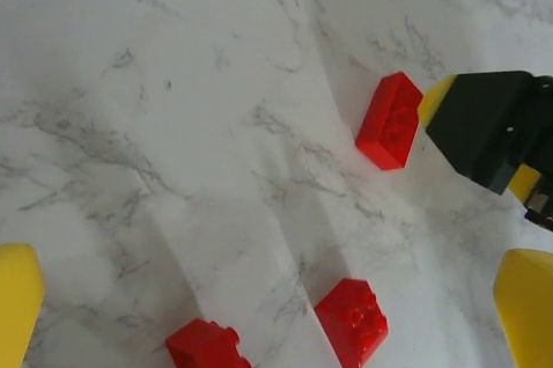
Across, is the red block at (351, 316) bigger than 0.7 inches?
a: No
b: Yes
b
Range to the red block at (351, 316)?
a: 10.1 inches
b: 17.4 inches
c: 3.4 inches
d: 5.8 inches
a
